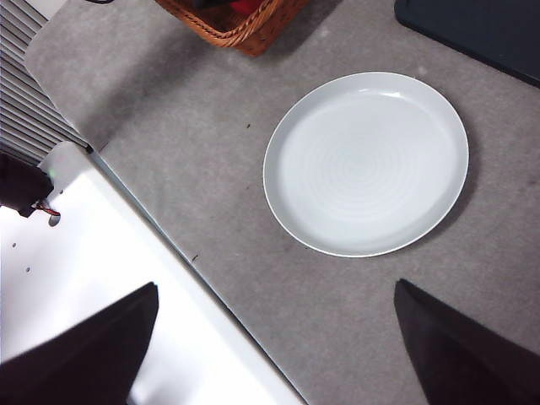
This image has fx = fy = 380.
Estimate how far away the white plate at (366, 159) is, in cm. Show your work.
Physical size ~ 18.3 cm
Edges: (264, 164), (467, 164)
Size in pixels = 467 - 264 = 203 px
Distance = focal length * physical size / size in pixels = 380 * 18.3 / 203 = 34.3 cm
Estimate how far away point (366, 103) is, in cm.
38.2
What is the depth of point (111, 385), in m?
0.095
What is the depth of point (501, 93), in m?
0.340
